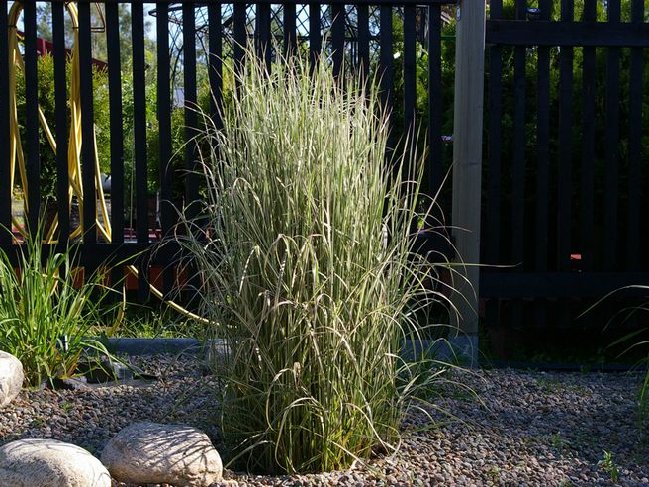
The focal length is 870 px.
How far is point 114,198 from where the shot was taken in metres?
4.27

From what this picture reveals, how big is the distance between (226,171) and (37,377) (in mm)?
1309

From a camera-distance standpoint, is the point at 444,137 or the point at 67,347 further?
the point at 444,137

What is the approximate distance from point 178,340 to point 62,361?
0.81 metres

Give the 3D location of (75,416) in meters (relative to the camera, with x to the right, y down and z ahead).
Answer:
(-0.88, 0.61, 3.08)

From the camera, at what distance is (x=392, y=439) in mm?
2822

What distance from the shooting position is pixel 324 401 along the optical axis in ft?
8.42

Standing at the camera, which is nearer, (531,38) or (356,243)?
(356,243)

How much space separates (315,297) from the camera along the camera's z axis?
8.15ft

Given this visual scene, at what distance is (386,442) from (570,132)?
2.25m

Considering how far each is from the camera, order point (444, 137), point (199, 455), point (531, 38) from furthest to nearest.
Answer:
point (444, 137)
point (531, 38)
point (199, 455)

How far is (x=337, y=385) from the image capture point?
257 cm

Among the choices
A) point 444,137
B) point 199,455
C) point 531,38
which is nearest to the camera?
point 199,455

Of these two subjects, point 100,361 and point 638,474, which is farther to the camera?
point 100,361

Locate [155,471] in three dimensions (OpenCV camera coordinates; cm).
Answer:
(-47, 63, 241)

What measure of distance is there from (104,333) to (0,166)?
110cm

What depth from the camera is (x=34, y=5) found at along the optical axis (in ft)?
14.2

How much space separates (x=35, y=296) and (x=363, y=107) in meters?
1.53

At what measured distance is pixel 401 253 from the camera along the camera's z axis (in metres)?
2.74

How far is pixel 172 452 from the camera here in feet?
8.02

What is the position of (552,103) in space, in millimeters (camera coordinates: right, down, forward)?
(1374, -843, 5279)

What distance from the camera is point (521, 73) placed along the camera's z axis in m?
4.29

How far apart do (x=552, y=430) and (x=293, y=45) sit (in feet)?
7.50
